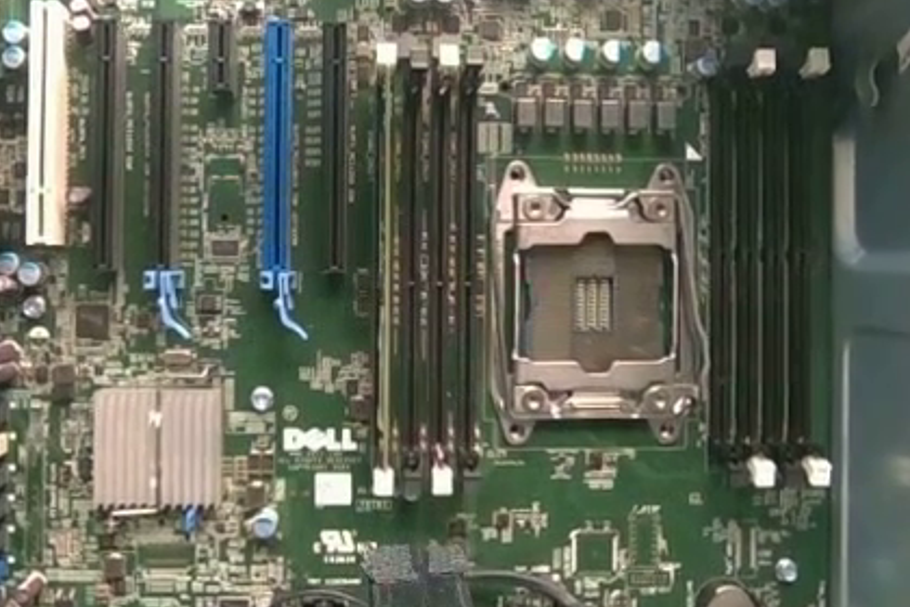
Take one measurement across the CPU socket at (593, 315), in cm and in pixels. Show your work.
Real span: about 8.5 cm
Edge pixels: (592, 190), (595, 420)
Span in the image = sqrt((595 - 592)^2 + (420 - 190)^2) = 230 px
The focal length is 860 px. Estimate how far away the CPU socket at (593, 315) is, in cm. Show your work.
Depth = focal length * real span / span in the image = 860 * 8.5 / 230 = 31.8 cm
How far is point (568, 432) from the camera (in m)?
0.32
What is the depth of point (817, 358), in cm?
32.2
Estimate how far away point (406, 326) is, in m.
0.31
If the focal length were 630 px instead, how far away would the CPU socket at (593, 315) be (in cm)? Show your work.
Depth = focal length * real span / span in the image = 630 * 8.5 / 230 = 23.3 cm
